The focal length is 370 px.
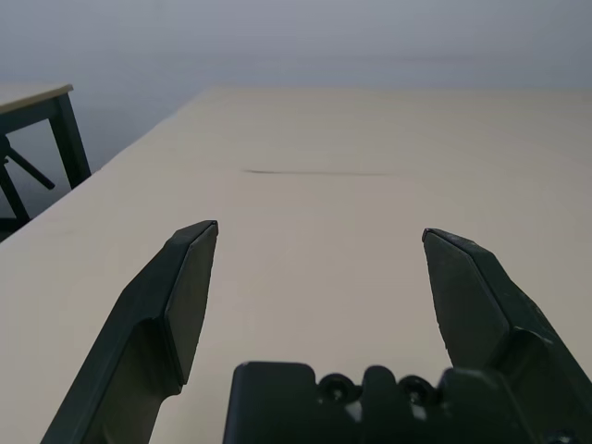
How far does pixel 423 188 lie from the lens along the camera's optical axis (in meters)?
0.378

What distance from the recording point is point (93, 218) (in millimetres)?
344

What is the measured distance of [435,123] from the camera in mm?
575

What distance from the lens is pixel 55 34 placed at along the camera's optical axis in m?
0.962

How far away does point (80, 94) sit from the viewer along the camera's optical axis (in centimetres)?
104.6

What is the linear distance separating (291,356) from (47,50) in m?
1.181

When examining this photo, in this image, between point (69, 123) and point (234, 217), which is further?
point (69, 123)

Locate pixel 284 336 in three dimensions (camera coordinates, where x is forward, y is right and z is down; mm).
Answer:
(212, -7, 66)

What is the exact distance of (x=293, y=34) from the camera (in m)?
0.827

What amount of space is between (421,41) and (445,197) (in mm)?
579

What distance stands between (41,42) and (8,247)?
96.4cm

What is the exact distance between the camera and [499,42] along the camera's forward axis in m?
0.763

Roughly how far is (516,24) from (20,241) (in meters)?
0.922

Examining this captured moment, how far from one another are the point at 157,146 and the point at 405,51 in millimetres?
585

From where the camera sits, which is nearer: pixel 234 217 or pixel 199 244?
pixel 199 244

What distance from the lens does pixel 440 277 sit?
108 millimetres

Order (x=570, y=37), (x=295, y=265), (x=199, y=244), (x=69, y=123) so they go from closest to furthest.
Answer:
(x=199, y=244) < (x=295, y=265) < (x=570, y=37) < (x=69, y=123)

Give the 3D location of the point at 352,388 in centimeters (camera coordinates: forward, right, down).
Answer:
(6.2, 1.0, 2.8)

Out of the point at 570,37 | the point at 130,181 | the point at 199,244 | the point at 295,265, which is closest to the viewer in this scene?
the point at 199,244

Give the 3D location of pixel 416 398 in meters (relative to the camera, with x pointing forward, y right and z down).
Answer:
(0.063, 0.021, 0.031)

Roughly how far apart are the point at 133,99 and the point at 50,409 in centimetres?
100.4

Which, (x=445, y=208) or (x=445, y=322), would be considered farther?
(x=445, y=208)

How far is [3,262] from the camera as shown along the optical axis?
0.286m
